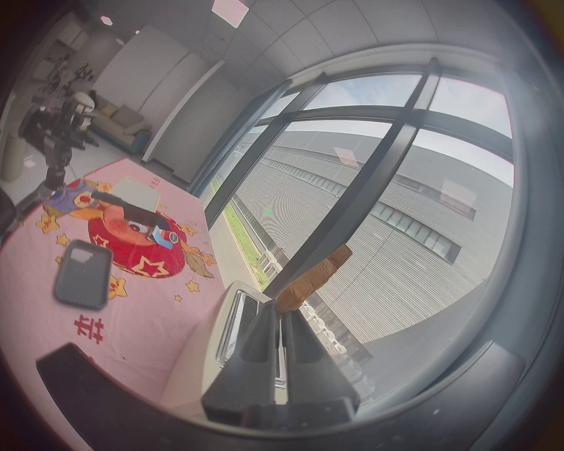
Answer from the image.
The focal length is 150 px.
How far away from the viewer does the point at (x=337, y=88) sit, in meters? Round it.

1.30 meters.

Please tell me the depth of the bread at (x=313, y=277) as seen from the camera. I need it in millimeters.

Approximately 84 millimeters.

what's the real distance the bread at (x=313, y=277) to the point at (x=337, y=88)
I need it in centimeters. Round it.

~208 centimeters

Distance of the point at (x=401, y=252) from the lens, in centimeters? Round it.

I'd estimate 47 centimeters.

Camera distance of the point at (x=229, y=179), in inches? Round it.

Looks like 67 inches.

